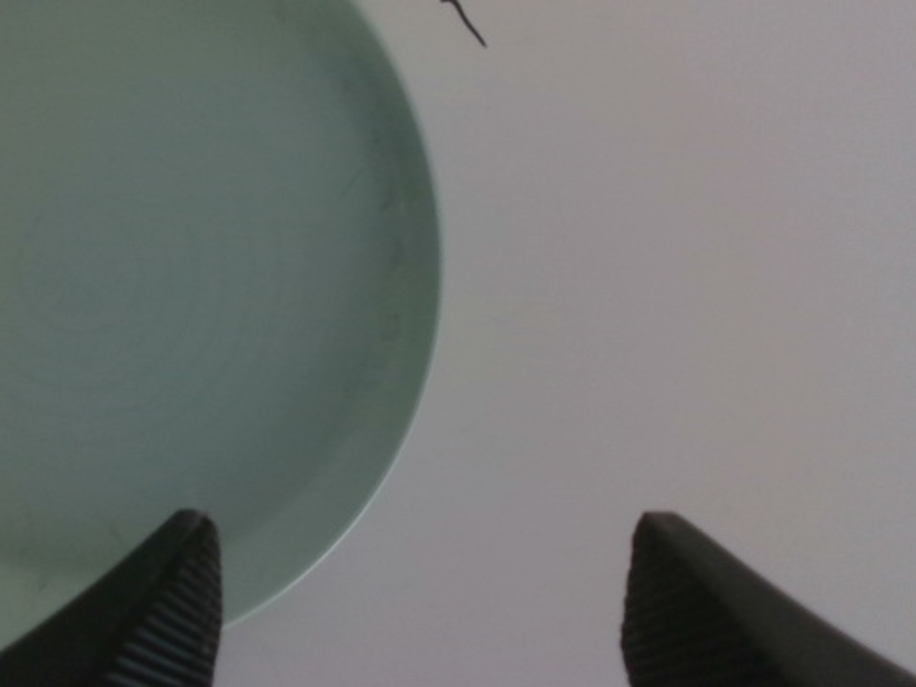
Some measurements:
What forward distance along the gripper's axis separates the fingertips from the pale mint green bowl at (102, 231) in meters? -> 0.121 m more.
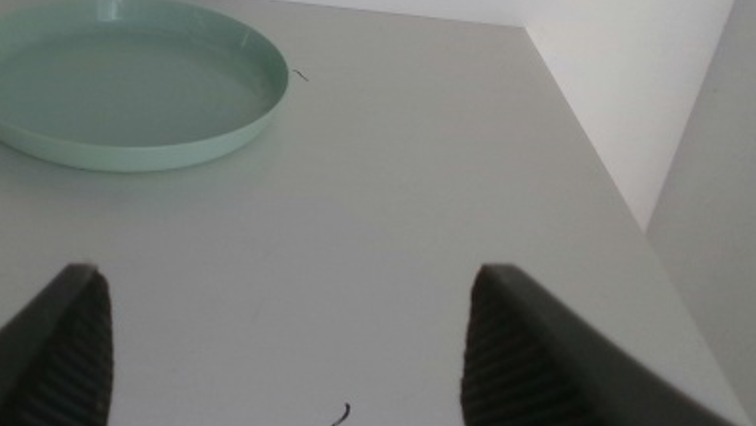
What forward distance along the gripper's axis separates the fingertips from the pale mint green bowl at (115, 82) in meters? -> 0.369 m more.
